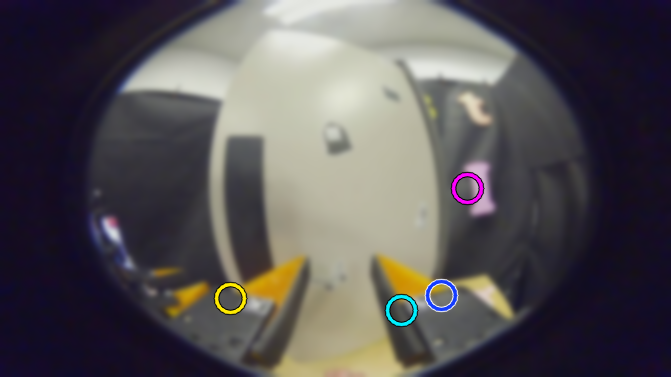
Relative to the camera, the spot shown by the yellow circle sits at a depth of 0.058 m.
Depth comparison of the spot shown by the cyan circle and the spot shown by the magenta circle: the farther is the spot shown by the magenta circle.
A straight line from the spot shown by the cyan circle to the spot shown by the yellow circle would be 0.089 m long.
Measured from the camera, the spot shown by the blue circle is 0.061 m away.
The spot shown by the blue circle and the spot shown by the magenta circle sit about 0.958 m from each other.
